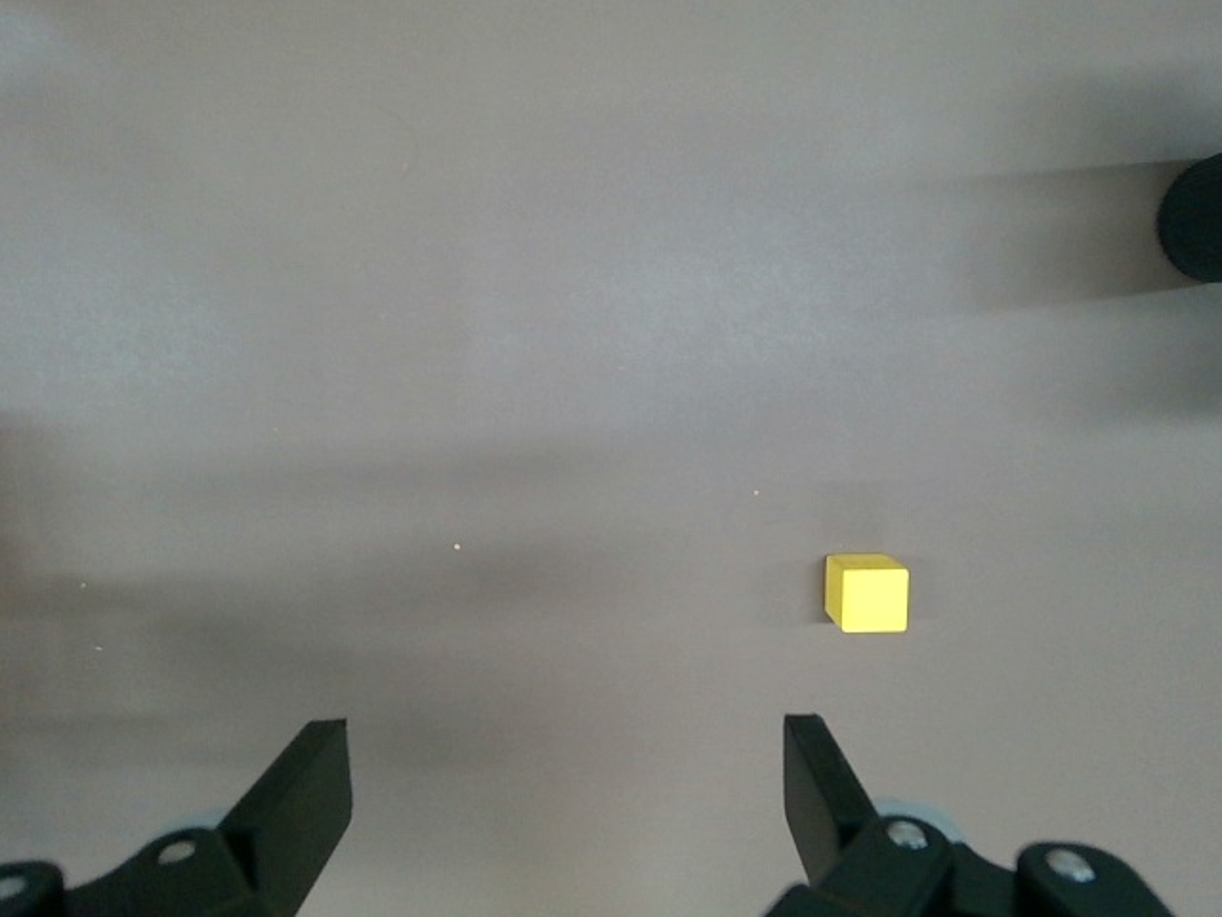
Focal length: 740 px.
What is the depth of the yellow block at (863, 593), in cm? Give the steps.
True size ≈ 6.1 cm
Opposite edges: (825, 593), (907, 593)
Apparent size = 907 - 825 = 82 px
Distance = focal length * true size / apparent size = 740 * 6.1 / 82 = 55.0 cm
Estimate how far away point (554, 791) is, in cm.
63.2
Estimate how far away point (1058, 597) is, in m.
0.61
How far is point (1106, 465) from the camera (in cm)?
59.3
